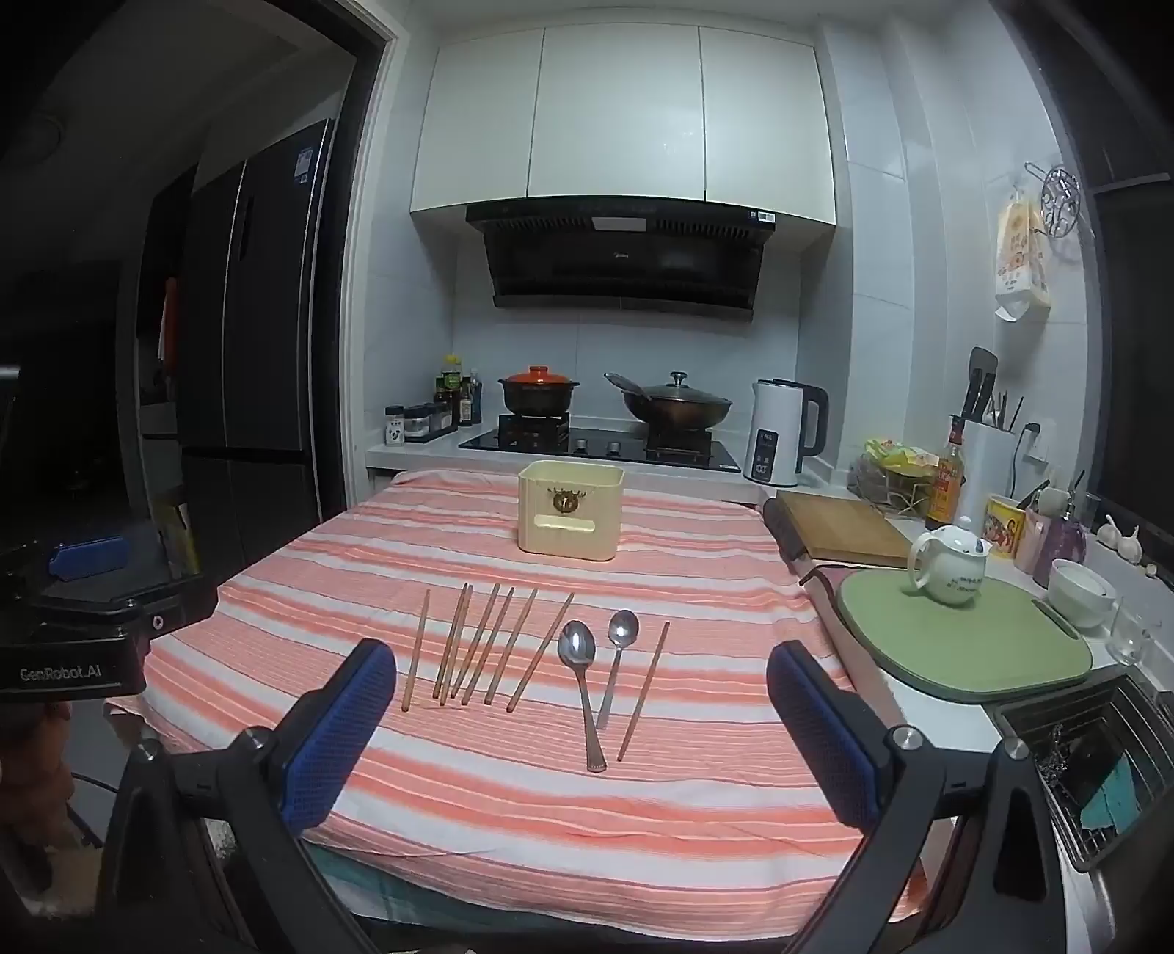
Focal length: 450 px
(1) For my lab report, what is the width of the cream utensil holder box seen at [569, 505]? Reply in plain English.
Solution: The cream utensil holder box seen at [569, 505]: about 16.1 cm.
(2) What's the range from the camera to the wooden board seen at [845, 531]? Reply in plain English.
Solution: 65.6 cm.
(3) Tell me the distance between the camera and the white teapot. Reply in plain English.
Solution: 40.9 cm or so.
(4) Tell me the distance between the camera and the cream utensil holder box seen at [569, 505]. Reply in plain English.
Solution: Close to 69.1 cm.
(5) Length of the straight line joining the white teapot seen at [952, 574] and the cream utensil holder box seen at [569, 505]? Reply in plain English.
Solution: Around 55.8 cm, point to point.
